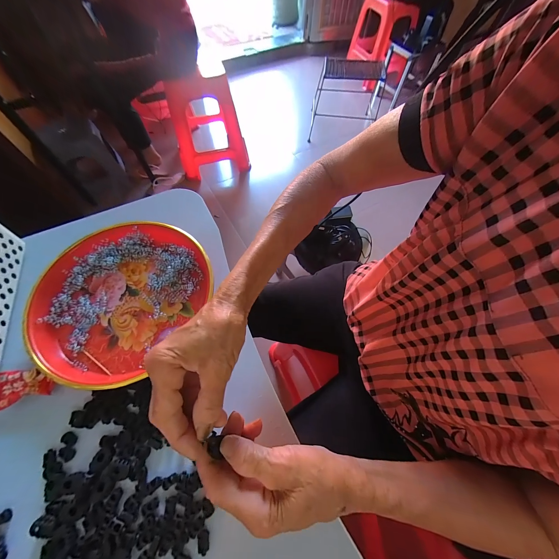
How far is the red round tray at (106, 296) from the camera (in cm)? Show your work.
Edges: (29, 296), (211, 296)
Real size ≈ 24.1 cm
Apparent size = 211 - 29 = 182 px
Focal length ≈ 240 px
Distance = focal length * real size / apparent size = 240 * 24.1 / 182 = 31.8 cm
